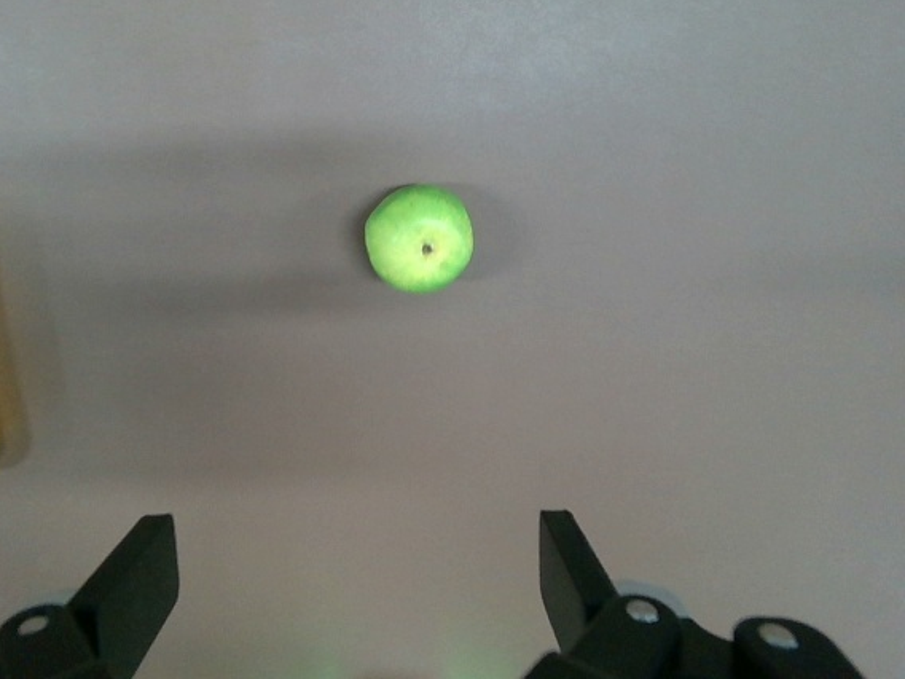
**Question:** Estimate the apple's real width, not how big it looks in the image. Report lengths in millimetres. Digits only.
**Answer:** 76

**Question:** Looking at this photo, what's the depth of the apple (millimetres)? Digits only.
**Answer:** 422

